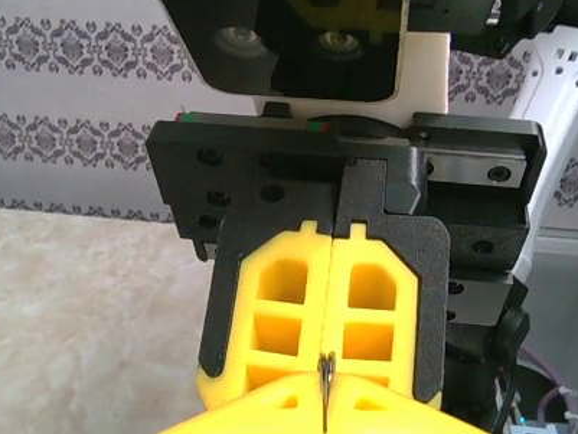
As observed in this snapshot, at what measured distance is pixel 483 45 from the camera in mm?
229

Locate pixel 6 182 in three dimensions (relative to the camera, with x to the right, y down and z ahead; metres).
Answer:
(-0.411, -0.051, 0.846)

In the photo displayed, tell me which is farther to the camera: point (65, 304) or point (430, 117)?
point (65, 304)

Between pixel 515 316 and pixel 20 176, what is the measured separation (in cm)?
71.4

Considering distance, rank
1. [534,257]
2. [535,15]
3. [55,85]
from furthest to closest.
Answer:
[55,85]
[534,257]
[535,15]

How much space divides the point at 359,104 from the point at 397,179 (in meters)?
0.030

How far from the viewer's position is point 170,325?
58.2cm

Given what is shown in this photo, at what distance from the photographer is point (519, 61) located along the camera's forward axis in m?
0.653

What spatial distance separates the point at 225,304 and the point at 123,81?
0.678 m

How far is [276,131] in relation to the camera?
14.3 cm

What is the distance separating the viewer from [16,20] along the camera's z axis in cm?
72.2

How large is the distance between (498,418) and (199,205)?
392 millimetres

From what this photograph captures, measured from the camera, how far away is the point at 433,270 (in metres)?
0.121

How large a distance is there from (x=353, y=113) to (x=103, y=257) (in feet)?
1.923

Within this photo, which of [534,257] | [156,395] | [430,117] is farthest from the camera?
[534,257]

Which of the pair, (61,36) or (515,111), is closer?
(515,111)

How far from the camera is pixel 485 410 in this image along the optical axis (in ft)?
1.517

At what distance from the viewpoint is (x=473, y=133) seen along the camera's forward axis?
144 mm

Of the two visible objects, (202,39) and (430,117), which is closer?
(202,39)

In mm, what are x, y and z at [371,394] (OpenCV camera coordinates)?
(12, 26, 84)

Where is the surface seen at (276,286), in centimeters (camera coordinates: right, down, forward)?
(-0.3, 1.6, 13.0)

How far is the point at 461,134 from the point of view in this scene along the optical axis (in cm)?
14.5
